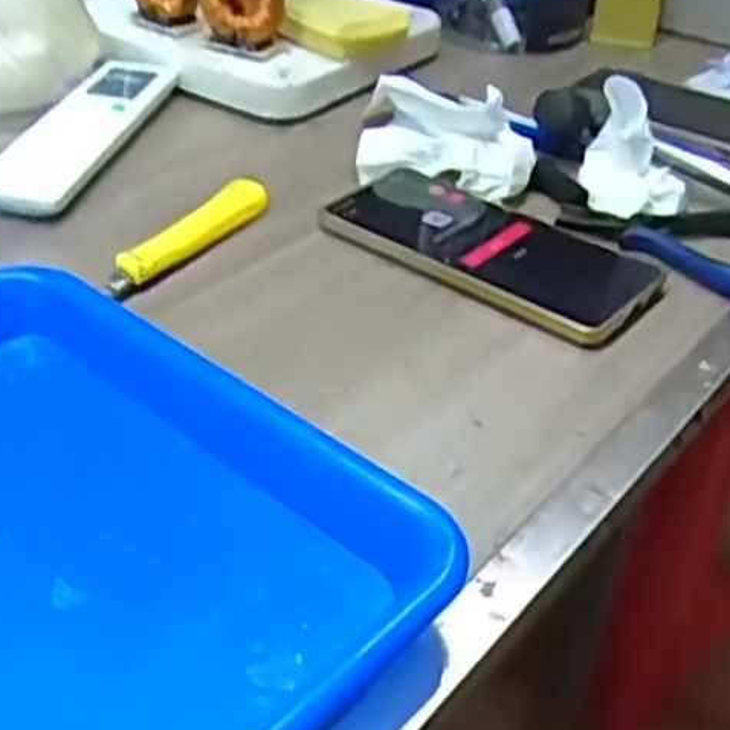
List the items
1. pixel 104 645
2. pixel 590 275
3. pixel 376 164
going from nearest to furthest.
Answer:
1. pixel 104 645
2. pixel 590 275
3. pixel 376 164

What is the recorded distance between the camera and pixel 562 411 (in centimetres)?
42.2

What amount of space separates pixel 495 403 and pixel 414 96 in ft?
0.775

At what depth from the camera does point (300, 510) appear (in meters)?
0.351

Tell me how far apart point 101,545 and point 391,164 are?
0.992 feet

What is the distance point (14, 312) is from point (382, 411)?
159 mm

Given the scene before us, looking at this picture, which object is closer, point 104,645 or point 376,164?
point 104,645

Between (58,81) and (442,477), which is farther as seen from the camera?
(58,81)

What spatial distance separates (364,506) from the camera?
0.338 meters

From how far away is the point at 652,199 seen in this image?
56.1cm

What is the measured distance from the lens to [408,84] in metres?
0.585

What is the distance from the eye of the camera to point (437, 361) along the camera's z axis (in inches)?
17.60

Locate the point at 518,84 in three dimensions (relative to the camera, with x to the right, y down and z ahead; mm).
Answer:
(116, -212, 775)

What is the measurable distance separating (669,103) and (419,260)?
26.9cm

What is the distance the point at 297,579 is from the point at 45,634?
0.081m

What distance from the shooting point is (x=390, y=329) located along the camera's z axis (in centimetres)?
45.7

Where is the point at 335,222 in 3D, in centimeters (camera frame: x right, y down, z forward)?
(-1.5, -7.3, 51.7)

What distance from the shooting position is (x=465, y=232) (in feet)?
1.720

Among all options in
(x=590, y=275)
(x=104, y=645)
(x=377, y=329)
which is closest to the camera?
(x=104, y=645)

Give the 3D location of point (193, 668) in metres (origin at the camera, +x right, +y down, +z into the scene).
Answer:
(-0.052, 0.093, 0.305)

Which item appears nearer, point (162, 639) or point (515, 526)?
point (162, 639)

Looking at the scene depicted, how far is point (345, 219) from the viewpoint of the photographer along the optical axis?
0.522m

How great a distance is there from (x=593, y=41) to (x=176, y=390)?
1.796 ft
